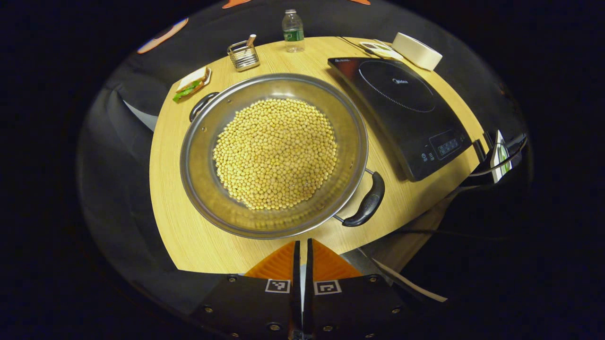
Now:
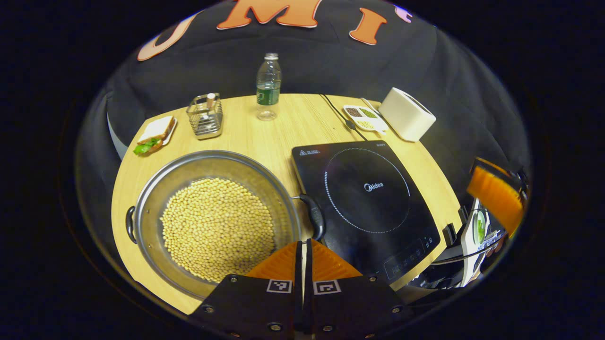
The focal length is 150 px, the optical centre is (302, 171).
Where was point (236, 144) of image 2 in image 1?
[277, 67]
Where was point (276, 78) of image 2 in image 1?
[299, 24]
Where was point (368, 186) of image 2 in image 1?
[396, 80]
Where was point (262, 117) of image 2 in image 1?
[291, 51]
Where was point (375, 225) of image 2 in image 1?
[408, 104]
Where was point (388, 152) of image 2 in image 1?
[406, 67]
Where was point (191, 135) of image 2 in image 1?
[231, 71]
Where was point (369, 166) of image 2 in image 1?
[392, 71]
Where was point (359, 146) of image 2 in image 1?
[381, 60]
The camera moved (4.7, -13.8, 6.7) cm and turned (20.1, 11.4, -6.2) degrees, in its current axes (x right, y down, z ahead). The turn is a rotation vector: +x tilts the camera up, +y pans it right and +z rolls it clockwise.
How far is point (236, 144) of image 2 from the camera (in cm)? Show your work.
Match in image 1: (277, 67)
Lens distortion: too large to triangulate
Depth ≈ 33.8 cm
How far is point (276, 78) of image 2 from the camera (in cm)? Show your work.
Match in image 1: (299, 24)
Lens distortion: too large to triangulate
Depth ≈ 30.5 cm
